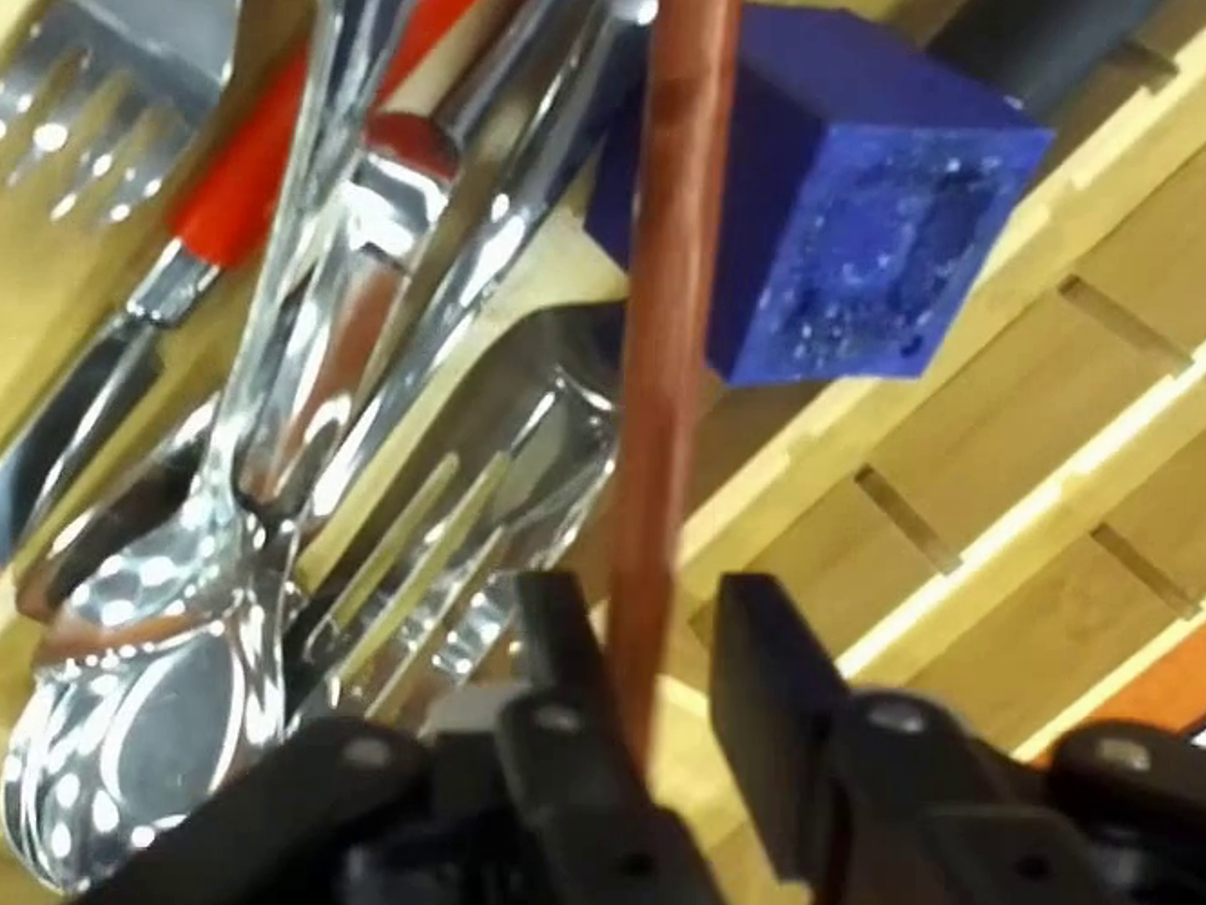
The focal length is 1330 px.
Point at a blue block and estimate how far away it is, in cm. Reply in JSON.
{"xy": [885, 156], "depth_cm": 18.3}
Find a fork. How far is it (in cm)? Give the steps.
Position in the image: (136, 29)
Endpoints: (58, 1), (212, 110)
Size in the image = sqrt((212 - 58)**2 + (110 - 1)**2) = 189 px
Real size ~ 2.5 cm
Depth = focal length * real size / size in the image = 1330 * 2.5 / 189 = 17.6 cm
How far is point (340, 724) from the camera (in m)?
0.123
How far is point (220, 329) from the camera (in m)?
0.216
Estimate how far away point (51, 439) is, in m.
0.221
